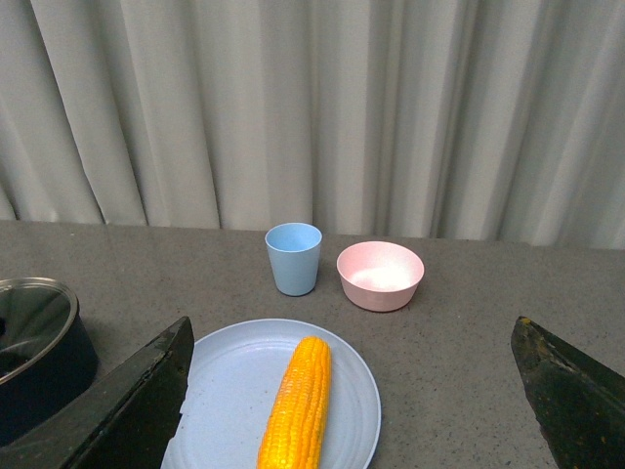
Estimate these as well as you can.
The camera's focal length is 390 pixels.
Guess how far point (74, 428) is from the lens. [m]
0.063 metres
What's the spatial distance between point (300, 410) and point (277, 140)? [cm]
42.2 centimetres
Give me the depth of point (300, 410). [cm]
33.7 centimetres
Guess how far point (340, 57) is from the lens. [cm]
56.8 centimetres
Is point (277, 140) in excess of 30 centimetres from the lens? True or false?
true
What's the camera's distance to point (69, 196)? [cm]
71.8 centimetres
